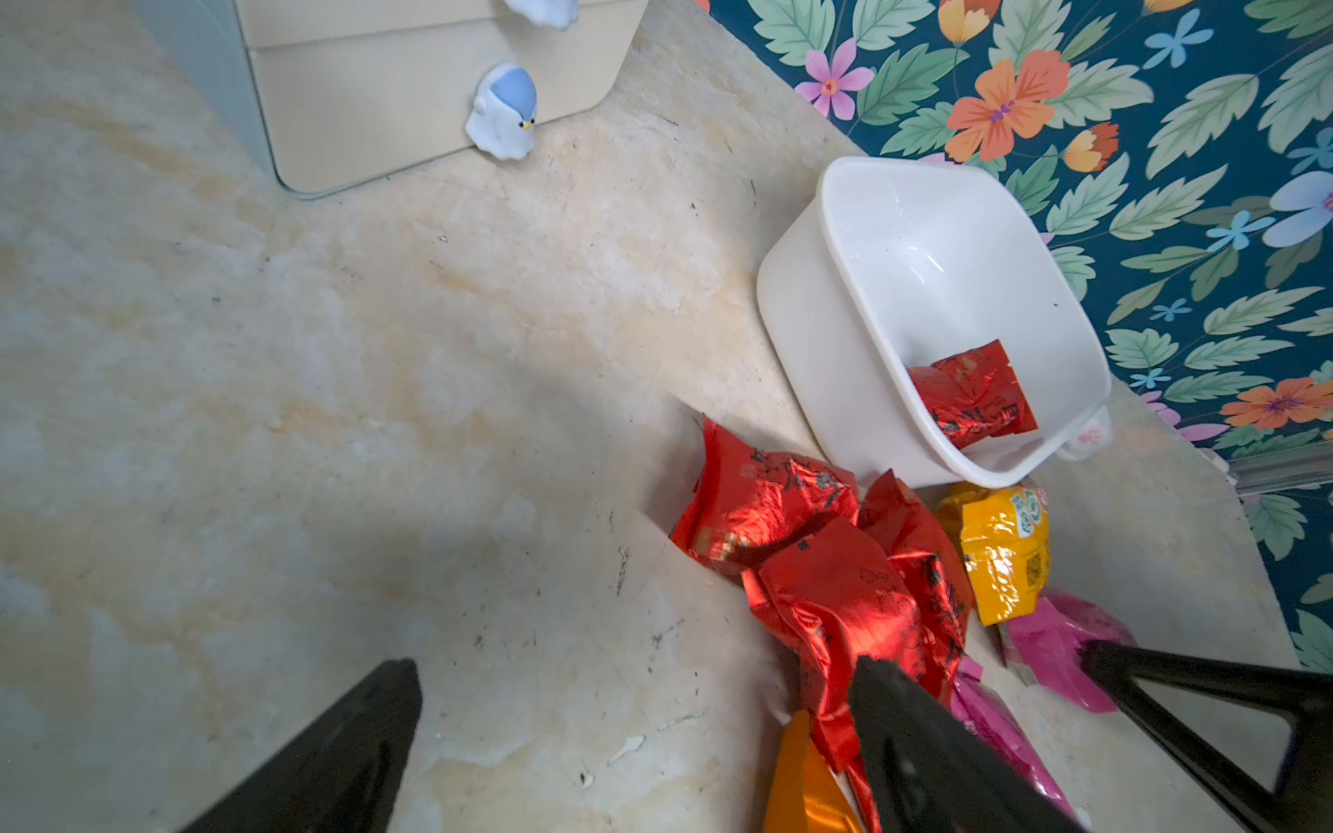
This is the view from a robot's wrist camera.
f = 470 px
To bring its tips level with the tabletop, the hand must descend 3 inches.
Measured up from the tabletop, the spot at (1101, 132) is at 4 inches.
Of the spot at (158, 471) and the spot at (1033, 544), the spot at (158, 471) is lower.
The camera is 7 inches above the tabletop.
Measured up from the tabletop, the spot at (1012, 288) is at 2 inches.
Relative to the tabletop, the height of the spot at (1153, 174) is 4 inches.
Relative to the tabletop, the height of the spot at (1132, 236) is 3 inches.
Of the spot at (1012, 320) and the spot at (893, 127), the spot at (893, 127) is lower.
